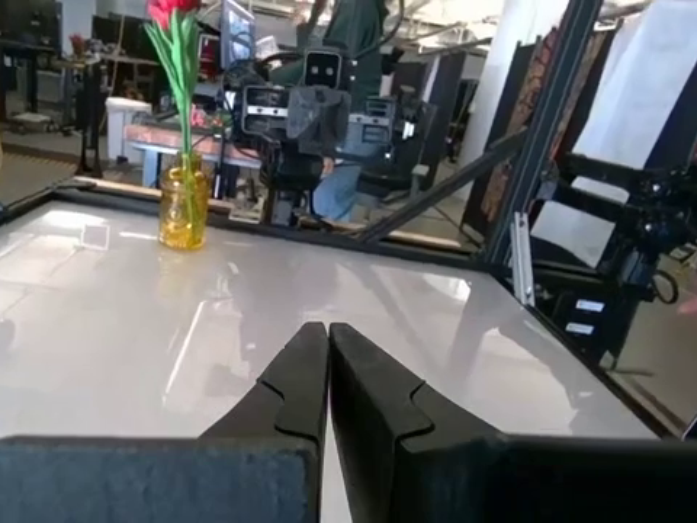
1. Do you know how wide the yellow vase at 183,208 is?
5.9cm
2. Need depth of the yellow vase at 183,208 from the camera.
62.4cm
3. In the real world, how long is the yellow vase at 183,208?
12.4cm
